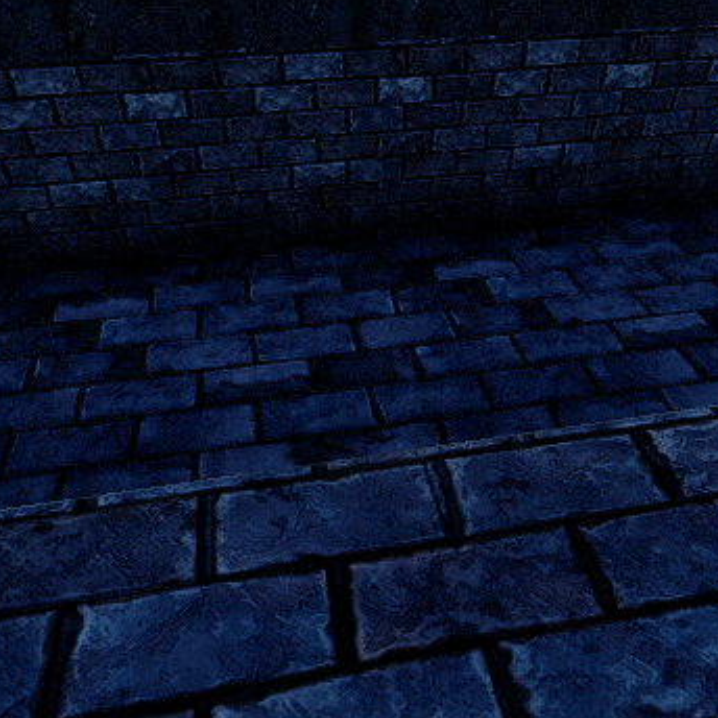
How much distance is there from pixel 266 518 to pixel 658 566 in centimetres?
75

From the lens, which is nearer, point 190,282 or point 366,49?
point 366,49

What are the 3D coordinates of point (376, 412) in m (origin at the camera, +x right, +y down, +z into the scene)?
(0.09, 0.24, 3.05)

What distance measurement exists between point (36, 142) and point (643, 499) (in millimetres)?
3416

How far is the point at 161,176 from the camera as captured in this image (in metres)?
3.72

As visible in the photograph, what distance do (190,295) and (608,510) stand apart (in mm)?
2885

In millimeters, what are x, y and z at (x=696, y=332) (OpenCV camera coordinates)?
(1768, -139, 3442)

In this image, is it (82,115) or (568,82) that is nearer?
(82,115)

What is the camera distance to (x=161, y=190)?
377 cm

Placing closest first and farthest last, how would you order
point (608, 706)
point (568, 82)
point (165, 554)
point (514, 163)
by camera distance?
1. point (608, 706)
2. point (165, 554)
3. point (568, 82)
4. point (514, 163)

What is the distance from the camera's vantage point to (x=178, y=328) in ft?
11.6

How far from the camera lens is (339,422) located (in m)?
2.96

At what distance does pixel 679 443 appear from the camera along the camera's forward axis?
145cm

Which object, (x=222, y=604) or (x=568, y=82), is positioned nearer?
(x=222, y=604)

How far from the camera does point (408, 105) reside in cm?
369

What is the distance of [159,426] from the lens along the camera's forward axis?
297cm

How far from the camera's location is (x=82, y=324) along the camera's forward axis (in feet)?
11.8

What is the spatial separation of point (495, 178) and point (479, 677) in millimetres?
3459

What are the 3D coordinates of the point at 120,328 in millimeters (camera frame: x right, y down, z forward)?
(-1239, -161, 3517)

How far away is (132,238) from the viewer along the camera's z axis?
3.93 meters

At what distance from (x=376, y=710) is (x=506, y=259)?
10.8 feet

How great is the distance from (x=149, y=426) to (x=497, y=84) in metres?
2.60

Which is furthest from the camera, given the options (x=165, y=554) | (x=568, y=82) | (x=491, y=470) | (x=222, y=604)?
(x=568, y=82)
